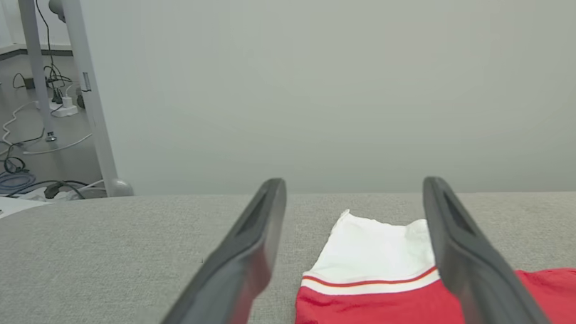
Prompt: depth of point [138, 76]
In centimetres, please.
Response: Its depth is about 64.3 cm.

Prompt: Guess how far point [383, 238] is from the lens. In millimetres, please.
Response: Close to 369 mm.

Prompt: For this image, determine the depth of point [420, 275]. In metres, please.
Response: It's roughly 0.317 m from the lens.

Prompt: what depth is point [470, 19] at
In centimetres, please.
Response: I'd say 56.7 cm.

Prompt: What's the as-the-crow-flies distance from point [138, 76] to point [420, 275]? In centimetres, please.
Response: Looks like 56.3 cm.

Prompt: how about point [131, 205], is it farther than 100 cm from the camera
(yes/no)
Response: No.

